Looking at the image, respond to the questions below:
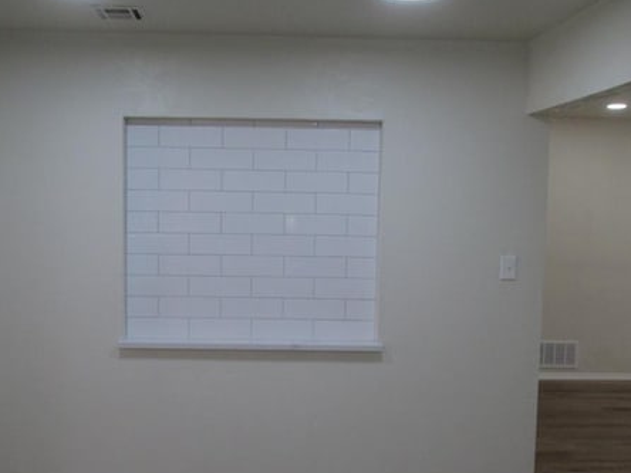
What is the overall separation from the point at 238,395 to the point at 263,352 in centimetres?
26

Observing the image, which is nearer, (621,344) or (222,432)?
(222,432)

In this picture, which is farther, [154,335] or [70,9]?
[154,335]

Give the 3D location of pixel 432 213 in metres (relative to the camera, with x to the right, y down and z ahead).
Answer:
(0.59, -0.11, 3.21)

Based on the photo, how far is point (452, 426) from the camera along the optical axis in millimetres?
3260

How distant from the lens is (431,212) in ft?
10.5

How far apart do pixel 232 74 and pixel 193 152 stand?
438mm

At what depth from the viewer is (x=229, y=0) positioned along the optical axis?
8.41 ft

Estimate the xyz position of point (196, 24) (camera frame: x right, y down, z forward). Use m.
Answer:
(-0.56, -0.99, 2.89)

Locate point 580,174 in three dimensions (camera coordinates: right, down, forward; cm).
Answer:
(240, -56, 583)

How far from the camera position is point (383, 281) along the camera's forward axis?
319cm

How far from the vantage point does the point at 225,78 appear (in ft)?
10.2

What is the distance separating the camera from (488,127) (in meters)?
3.22

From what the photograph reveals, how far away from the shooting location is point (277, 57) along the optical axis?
311 cm

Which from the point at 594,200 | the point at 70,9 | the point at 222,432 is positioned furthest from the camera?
the point at 594,200

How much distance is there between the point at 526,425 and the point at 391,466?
749 millimetres

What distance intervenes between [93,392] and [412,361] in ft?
5.49

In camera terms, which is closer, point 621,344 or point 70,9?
point 70,9

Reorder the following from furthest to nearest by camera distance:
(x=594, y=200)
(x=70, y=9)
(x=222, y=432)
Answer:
(x=594, y=200), (x=222, y=432), (x=70, y=9)

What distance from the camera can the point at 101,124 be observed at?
9.98ft

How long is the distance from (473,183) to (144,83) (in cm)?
174

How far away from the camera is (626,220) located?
5.92 metres

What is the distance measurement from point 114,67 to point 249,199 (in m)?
0.93
